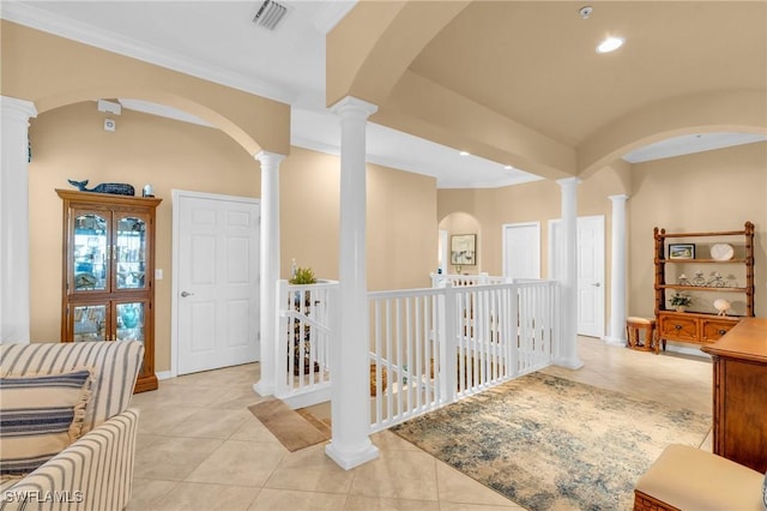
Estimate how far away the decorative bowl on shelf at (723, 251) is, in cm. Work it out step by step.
Endpoints: (710, 252), (734, 252)
True size: about 31.3 cm
Apparent size = 734 - 710 = 24 px
Focal length: about 350 px
Distance from the camera = focal length * true size / apparent size = 350 * 31.3 / 24 = 456.5 cm
